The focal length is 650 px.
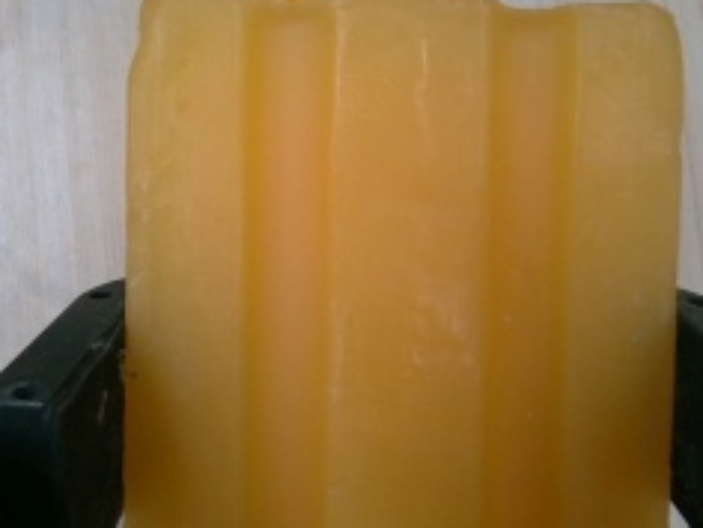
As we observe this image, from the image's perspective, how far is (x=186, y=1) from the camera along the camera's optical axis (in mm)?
77

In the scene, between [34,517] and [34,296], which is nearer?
[34,517]

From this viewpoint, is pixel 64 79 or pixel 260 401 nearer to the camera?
pixel 260 401

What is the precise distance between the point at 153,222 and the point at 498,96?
0.144ft

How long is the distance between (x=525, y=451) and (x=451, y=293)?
2.1 centimetres

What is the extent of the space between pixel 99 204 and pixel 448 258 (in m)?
0.157

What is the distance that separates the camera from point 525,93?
7.8cm

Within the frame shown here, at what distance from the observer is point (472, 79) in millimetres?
77

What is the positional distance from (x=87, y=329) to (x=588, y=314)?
0.199 ft

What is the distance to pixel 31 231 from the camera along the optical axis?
199mm

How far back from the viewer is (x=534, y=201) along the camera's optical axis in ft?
0.256

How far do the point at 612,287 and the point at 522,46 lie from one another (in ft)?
0.101

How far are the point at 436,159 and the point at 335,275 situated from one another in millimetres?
18

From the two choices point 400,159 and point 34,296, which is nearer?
point 400,159

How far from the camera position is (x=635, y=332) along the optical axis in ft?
0.259

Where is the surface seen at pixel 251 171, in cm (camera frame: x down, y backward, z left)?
(-1.1, -7.6, 1.2)

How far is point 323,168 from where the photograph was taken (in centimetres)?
7.5

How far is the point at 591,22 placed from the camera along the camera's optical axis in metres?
0.079

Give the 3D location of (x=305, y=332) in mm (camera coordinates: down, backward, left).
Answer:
(8, -75, 5)

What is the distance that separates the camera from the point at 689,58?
9.28 inches

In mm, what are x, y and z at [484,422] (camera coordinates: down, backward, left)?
(19, -77, -16)
